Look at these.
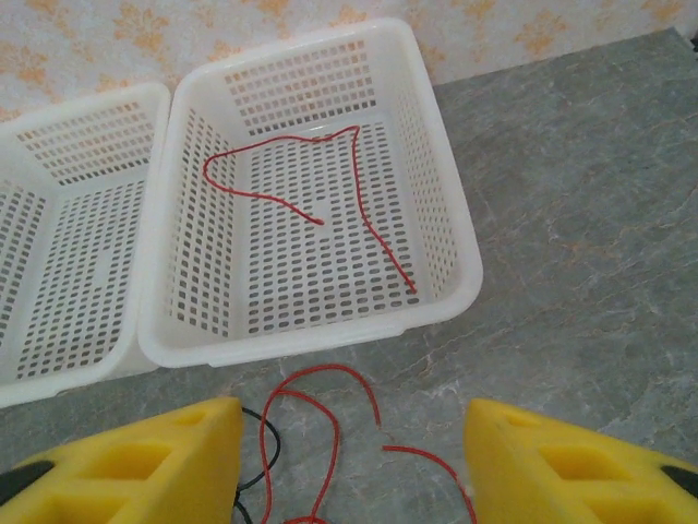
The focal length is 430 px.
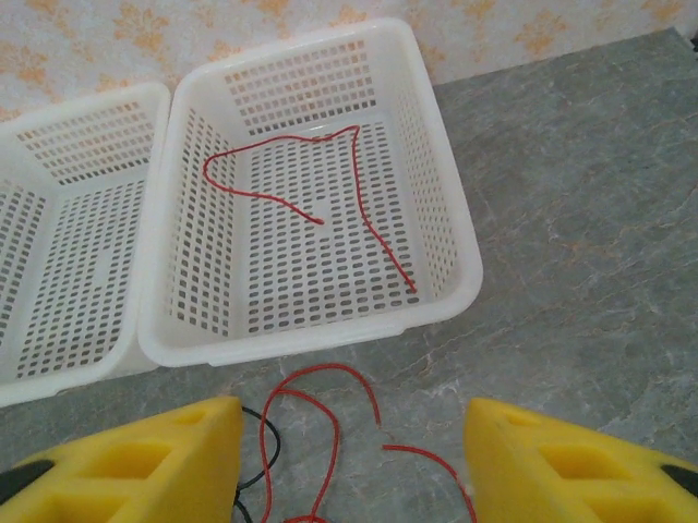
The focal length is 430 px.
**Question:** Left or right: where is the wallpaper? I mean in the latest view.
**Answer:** left

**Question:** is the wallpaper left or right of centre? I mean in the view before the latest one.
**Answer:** left

